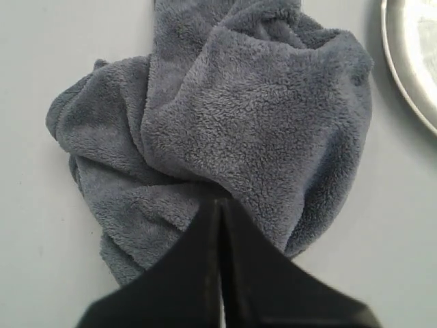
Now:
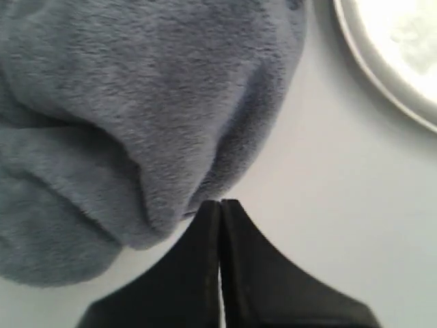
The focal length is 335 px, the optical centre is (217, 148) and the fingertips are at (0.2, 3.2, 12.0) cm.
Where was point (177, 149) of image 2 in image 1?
[277, 196]
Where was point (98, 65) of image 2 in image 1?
[214, 136]
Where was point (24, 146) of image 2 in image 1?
[158, 198]
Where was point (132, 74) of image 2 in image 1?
[239, 142]
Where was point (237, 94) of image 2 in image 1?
[320, 153]
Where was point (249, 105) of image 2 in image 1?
[330, 162]
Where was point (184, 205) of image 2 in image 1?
[283, 245]
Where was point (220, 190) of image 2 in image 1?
[311, 237]
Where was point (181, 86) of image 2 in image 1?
[277, 148]
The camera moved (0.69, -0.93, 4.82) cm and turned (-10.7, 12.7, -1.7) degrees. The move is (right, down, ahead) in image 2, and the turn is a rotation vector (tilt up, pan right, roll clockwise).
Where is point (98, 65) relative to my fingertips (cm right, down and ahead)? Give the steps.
Same point in image 1: (214, 136)
Lens distortion: small
Corrected for the turn = (214, 136) rotated by (10.7, -12.7, 1.7) degrees = (138, 69)
Shift in x = 138 - 98 = 40 px
Pixels from centre = 138 - 217 = -79 px
Depth = (focal length * move right - pixels from centre * move ahead) / shift = (335 * 0.69 - (-79) * 4.82) / 40 = (231.15 - (-380.78)) / 40 = 611.93 / 40 = 15.3 cm
Right of the camera = (x - centre x) * depth / focal length = (98 - 217) * 15.3 / 335 = -5.4 cm
Down from the camera = (y - centre y) * depth / focal length = (65 - 148) * 15.3 / 335 = -3.8 cm
From the fingertips = (right, down, depth) - fingertips = (-5.4, -3.8, 15.3) - (0.2, 3.2, 12.0) = (-5.6, -7.0, 3.3) cm
Between the fingers? no
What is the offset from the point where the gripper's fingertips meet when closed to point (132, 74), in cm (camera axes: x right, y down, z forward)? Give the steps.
Same point in image 1: (239, 142)
Lens distortion: small
Corrected for the turn = (239, 142) rotated by (10.7, -12.7, 1.7) degrees = (165, 77)
Shift in x = 165 - 132 = 33 px
Pixels from centre = 165 - 217 = -52 px
Depth = (focal length * move right - pixels from centre * move ahead) / shift = (335 * 0.69 - (-52) * 4.82) / 33 = (231.15 - (-250.64)) / 33 = 481.79 / 33 = 14.6 cm
Right of the camera = (x - centre x) * depth / focal length = (132 - 217) * 14.6 / 335 = -3.7 cm
Down from the camera = (y - centre y) * depth / focal length = (74 - 148) * 14.6 / 335 = -3.2 cm
From the fingertips = (right, down, depth) - fingertips = (-3.7, -3.2, 14.6) - (0.2, 3.2, 12.0) = (-3.9, -6.4, 2.6) cm
Between the fingers? no
